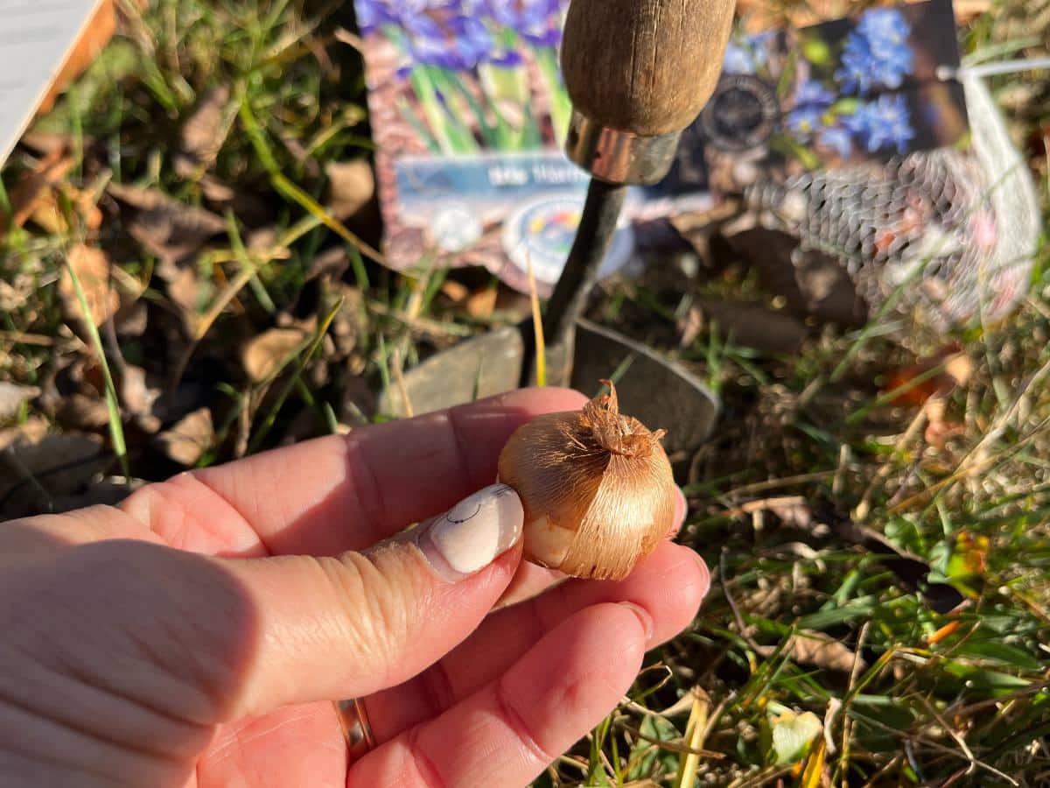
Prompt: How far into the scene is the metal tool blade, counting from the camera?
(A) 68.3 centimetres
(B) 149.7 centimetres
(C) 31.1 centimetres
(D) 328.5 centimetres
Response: C

